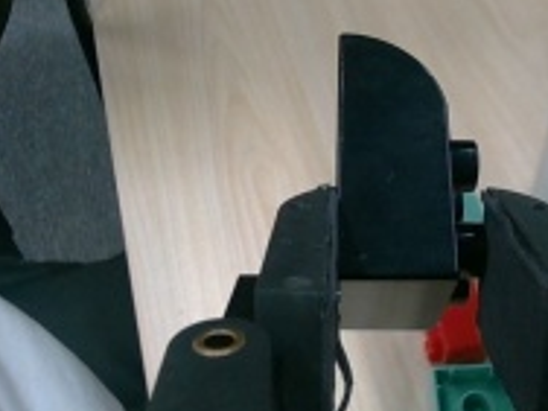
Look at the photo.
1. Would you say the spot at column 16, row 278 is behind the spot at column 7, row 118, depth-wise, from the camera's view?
no
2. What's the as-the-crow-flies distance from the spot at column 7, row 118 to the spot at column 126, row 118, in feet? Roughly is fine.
3
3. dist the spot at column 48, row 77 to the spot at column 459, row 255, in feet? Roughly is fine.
4
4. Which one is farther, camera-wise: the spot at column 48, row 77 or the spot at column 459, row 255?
spot at column 48, row 77
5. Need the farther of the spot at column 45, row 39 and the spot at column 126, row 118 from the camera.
spot at column 45, row 39
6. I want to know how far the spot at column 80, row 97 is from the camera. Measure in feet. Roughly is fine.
4
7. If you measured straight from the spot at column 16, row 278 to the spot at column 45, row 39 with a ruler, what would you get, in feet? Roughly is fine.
3
